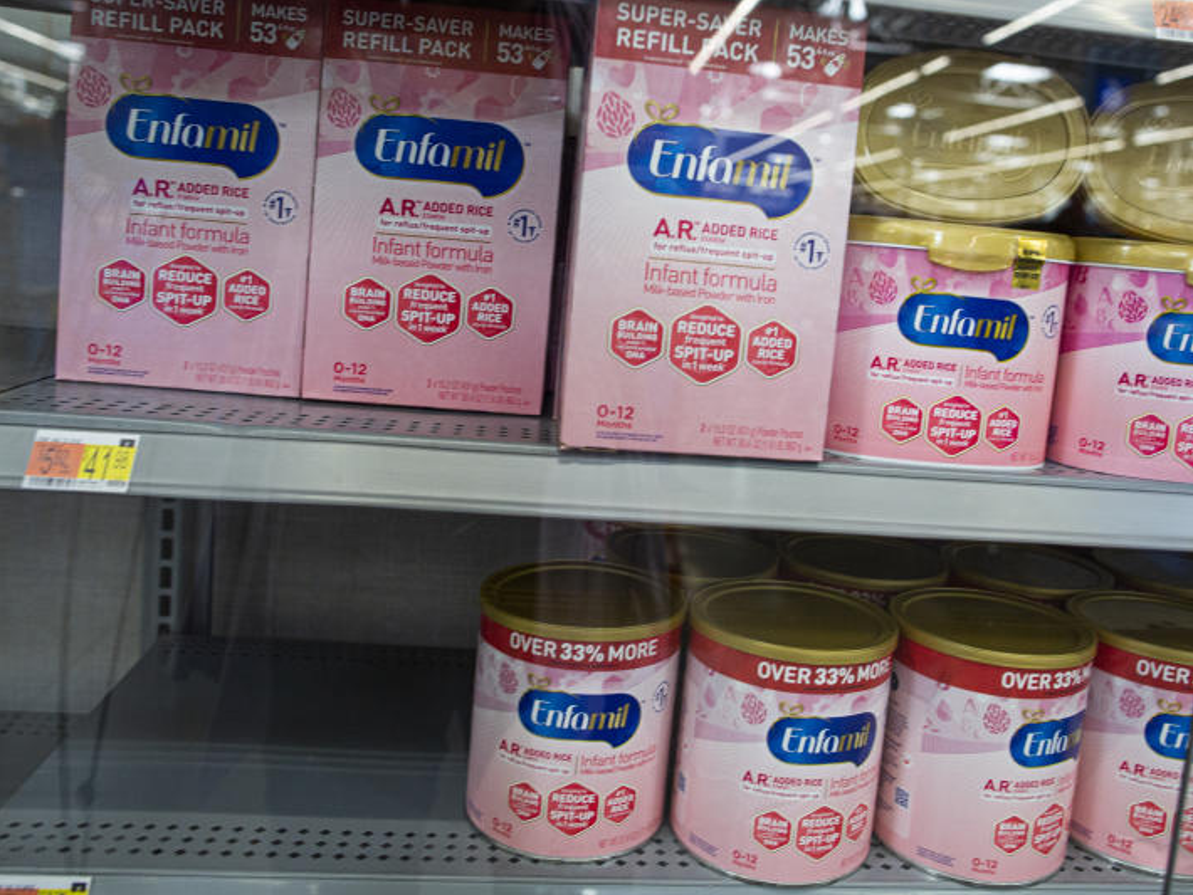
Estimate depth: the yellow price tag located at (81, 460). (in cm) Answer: 57.3
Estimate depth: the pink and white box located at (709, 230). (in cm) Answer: 61.5
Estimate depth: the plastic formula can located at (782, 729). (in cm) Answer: 63.7
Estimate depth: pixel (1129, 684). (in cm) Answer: 68.4
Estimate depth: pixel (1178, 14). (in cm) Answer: 61.8
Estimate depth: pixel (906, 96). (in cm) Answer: 66.8
